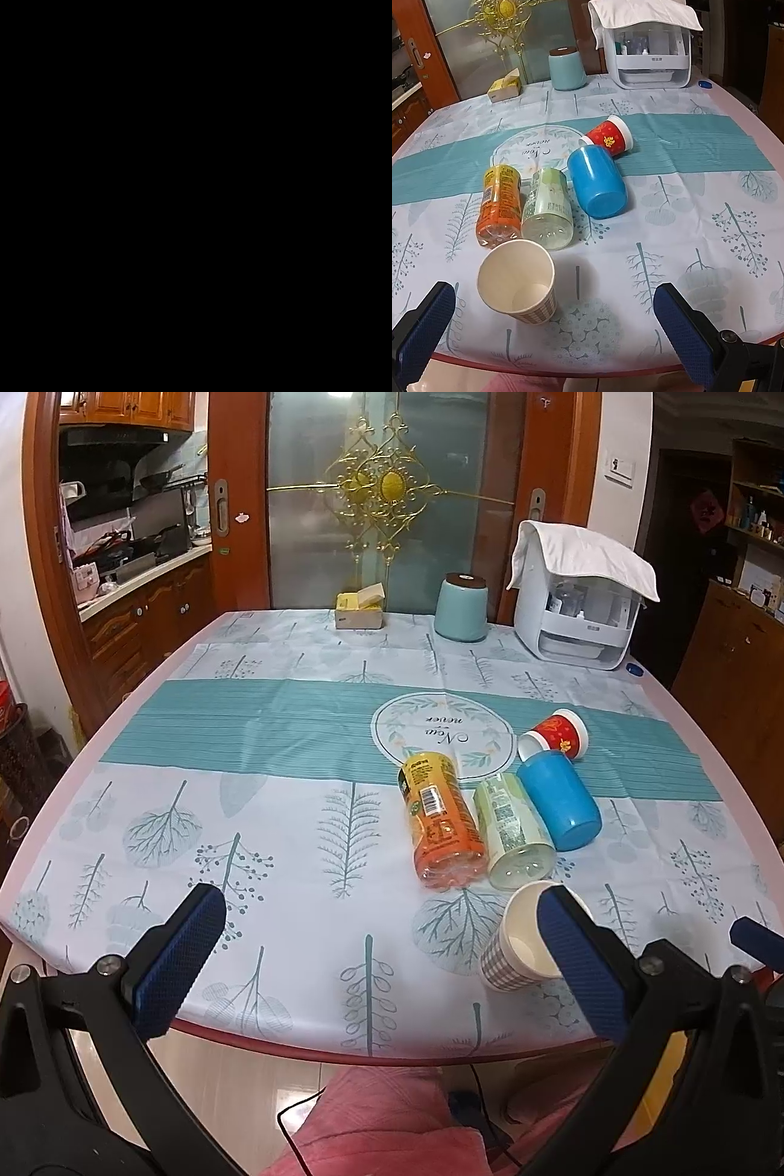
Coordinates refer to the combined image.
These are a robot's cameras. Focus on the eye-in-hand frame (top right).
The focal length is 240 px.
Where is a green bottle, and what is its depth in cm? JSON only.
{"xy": [549, 207], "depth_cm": 35.7}
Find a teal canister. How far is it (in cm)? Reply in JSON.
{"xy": [566, 69], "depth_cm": 79.9}
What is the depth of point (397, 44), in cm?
204.7
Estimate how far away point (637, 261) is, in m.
0.358
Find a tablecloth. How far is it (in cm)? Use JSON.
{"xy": [720, 224], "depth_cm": 36.1}
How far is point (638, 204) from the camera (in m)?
0.430
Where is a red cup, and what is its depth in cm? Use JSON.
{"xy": [609, 135], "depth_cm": 47.8}
